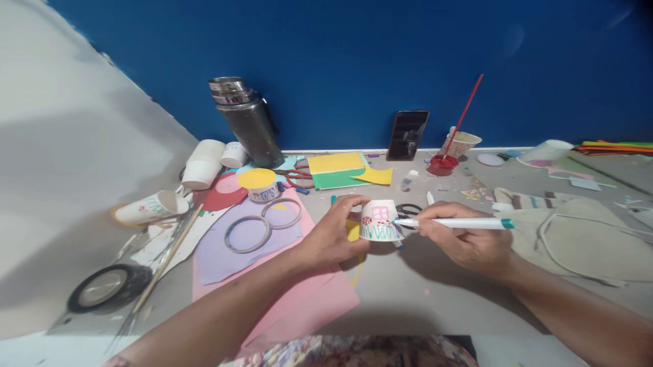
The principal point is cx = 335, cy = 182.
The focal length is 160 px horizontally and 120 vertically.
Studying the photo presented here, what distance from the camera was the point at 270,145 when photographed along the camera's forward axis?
38.3 cm

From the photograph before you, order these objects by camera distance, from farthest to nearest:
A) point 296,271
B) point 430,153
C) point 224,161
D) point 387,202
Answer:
point 430,153 > point 224,161 > point 387,202 > point 296,271

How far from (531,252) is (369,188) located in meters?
0.305

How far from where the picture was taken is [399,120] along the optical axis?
392 millimetres

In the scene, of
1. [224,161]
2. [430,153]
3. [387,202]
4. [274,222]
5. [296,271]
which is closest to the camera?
[296,271]

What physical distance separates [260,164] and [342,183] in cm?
23.5

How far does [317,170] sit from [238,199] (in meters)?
0.203

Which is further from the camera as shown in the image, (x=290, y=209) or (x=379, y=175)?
(x=379, y=175)

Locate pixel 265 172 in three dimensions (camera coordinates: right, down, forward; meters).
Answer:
(-0.141, -0.026, 0.326)

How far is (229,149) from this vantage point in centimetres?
41.8

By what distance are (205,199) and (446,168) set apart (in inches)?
23.36

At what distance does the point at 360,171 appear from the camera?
41.8cm

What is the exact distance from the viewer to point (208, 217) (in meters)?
0.336

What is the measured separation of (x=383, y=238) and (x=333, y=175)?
0.233 m

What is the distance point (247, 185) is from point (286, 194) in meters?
0.092

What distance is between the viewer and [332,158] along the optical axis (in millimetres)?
453

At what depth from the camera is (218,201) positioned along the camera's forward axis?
1.180 ft

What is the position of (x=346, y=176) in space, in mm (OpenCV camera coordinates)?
(26, -22, 406)

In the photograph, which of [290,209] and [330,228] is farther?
[290,209]

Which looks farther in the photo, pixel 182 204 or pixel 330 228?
pixel 182 204

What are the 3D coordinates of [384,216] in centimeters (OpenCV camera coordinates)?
(7.1, 6.6, 23.5)

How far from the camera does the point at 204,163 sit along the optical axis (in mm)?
381

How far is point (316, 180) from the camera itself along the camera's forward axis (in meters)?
0.394
